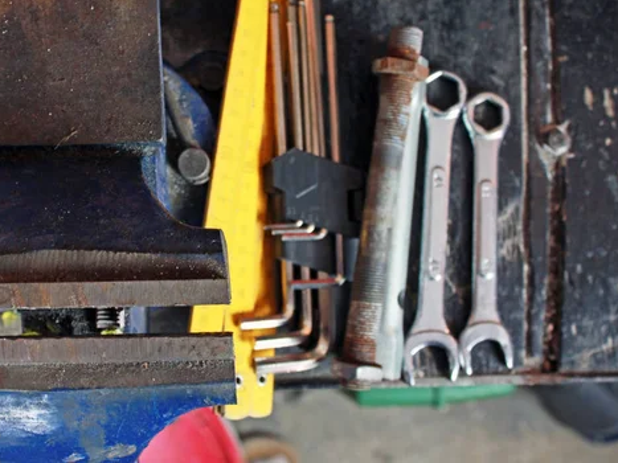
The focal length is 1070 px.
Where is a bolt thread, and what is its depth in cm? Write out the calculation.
Pixel: (381, 201)
Opposite edges: (357, 363), (408, 27)
Size in pixels = √((408 − 357)² + (363 − 27)²) = 340 px
True size ≈ 17.1 cm
Distance = focal length × true size ÷ size in pixels = 1070 × 17.1 ÷ 340 = 53.8 cm
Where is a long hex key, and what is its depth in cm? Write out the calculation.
Pixel: (306, 273)
Opposite edges: (285, 347), (303, 3)
Size in pixels = √((303 − 285)² + (347 − 3)²) = 344 px
True size ≈ 17.4 cm
Distance = focal length × true size ÷ size in pixels = 1070 × 17.4 ÷ 344 = 54.1 cm
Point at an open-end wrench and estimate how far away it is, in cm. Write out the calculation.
Pixel: (436, 233)
Opposite edges: (412, 384), (443, 72)
Size in pixels = √((443 − 412)² + (384 − 72)²) = 314 px
True size ≈ 16.2 cm
Distance = focal length × true size ÷ size in pixels = 1070 × 16.2 ÷ 314 = 55.2 cm
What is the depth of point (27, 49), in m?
0.437
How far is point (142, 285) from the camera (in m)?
0.391
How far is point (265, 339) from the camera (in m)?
0.537
